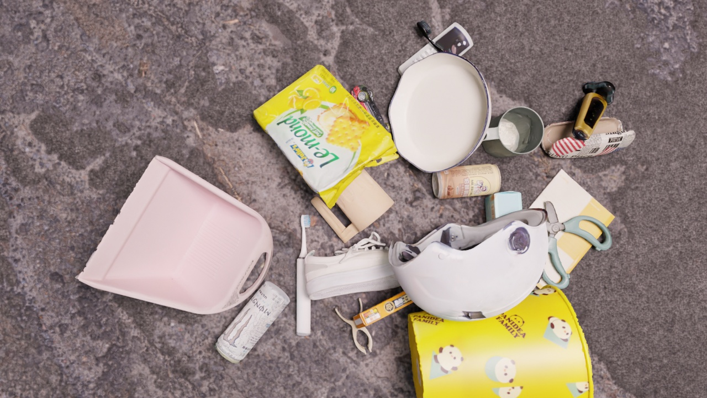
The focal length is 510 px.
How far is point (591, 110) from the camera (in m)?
0.905
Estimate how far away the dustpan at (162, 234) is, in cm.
83.7
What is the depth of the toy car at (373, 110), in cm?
93.6
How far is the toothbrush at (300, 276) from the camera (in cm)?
93.6
